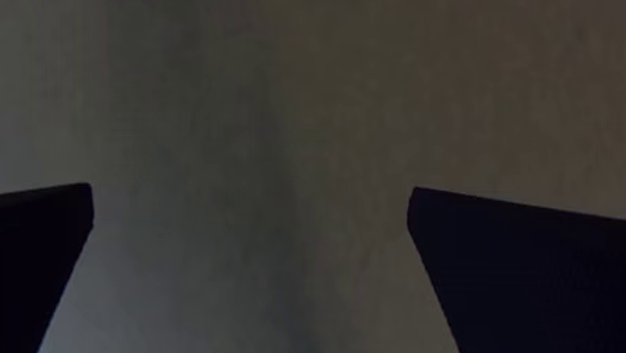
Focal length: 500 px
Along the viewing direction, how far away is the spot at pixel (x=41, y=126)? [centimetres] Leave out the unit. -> 27.9
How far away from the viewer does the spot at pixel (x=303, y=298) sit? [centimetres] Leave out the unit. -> 27.0
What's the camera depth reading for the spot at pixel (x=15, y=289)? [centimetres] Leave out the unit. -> 7.3
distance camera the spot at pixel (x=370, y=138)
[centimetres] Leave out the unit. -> 25.7
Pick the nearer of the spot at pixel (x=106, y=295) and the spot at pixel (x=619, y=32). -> spot at pixel (x=619, y=32)
